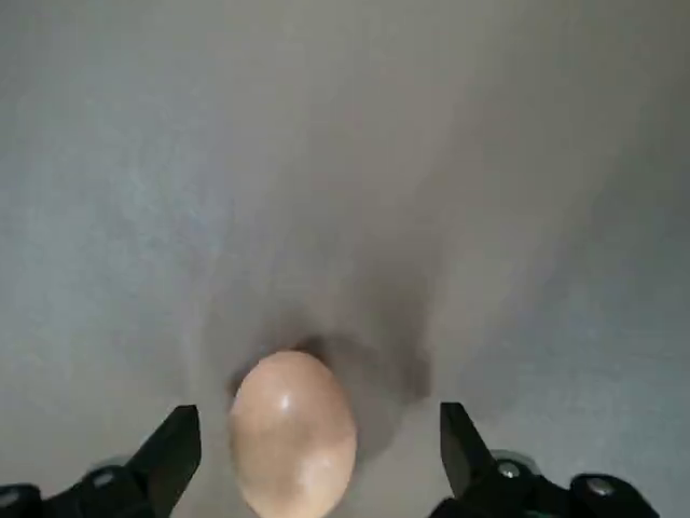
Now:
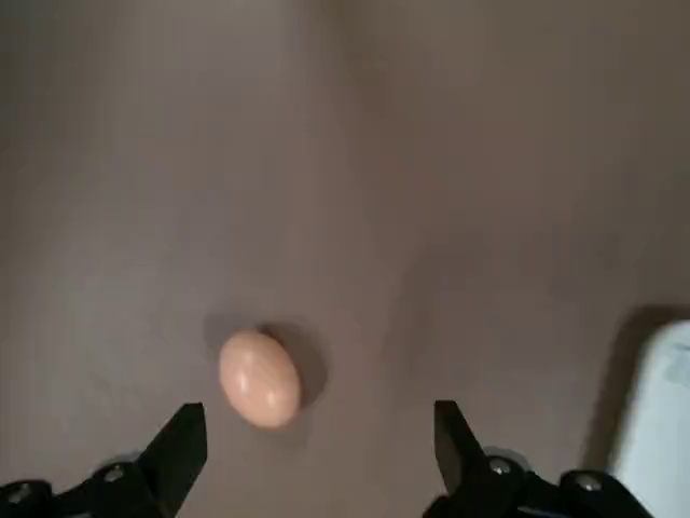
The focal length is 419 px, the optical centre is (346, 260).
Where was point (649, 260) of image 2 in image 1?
out of view
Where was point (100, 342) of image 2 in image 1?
[119, 147]
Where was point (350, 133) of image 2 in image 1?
out of view
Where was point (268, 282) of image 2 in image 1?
[448, 70]
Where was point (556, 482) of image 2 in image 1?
on the gripper
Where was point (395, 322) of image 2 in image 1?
[672, 181]
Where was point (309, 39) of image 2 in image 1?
out of view
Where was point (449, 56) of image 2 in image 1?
out of view
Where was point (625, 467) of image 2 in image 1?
out of view
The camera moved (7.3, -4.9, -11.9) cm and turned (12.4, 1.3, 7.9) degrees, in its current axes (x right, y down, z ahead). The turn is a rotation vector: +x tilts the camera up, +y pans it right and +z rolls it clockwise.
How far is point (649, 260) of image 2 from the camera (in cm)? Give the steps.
Match in image 1: out of view, so can't triangulate
Depth by eye: about 26.4 cm
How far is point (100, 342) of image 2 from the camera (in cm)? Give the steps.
Match in image 1: (119, 147)
Lens distortion: small
Without the rotation = (119, 147) rotated by (-12.4, -1.3, -7.9) degrees = (106, 271)
Parallax in y = 271 - 342 = -71 px
Pixels from centre = 271 - 260 = 11 px
Depth = (focal length * move down - pixels from centre * move ahead) / parallax = (419 * (-4.9) - 11 * (-11.9)) / (-71) = (-2053.1 - (-130.9)) / (-71) = -1922.2 / (-71) = 27.1 cm
